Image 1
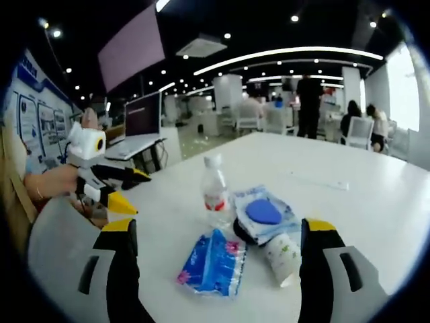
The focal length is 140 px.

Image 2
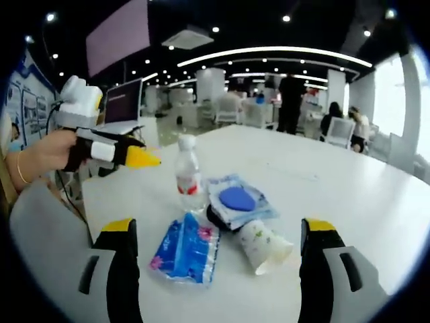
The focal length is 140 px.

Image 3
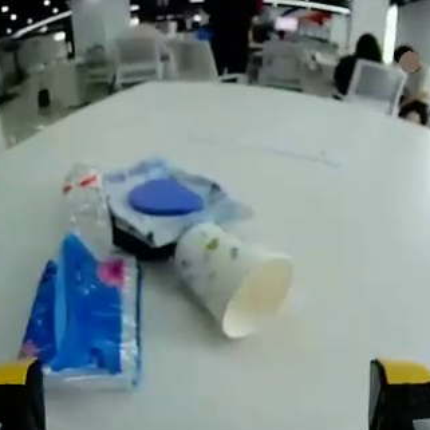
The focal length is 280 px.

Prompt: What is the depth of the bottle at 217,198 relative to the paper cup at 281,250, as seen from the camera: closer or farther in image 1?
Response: Farther.

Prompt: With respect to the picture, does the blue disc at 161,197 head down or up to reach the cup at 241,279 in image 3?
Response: Down.

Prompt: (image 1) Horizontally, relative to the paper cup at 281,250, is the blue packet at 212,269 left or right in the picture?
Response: Left.

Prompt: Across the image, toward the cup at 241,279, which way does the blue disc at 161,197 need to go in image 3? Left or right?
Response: Right.

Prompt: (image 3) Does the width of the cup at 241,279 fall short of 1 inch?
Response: No.

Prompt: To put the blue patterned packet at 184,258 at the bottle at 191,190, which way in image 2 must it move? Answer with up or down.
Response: Up.

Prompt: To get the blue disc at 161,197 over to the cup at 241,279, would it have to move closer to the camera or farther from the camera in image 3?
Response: Closer.

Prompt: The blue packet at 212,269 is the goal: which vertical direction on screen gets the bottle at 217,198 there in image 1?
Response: Down.

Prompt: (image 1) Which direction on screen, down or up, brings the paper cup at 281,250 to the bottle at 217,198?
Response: Up.

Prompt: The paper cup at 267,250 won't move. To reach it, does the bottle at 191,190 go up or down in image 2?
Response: Down.

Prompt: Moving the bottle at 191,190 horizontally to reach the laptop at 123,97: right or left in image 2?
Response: Left.

